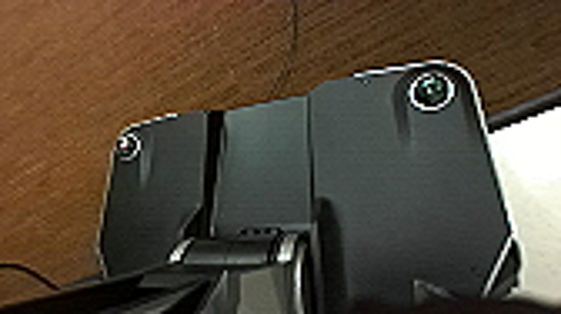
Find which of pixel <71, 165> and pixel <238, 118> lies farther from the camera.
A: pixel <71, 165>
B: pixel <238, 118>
A: pixel <71, 165>

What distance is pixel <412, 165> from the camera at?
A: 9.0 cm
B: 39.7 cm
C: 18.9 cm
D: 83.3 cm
B: 39.7 cm

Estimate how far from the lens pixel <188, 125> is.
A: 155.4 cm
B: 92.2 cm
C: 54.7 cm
C: 54.7 cm

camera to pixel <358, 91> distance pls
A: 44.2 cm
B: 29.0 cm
A: 44.2 cm

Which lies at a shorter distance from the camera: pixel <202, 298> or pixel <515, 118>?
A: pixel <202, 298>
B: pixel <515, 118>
A: pixel <202, 298>

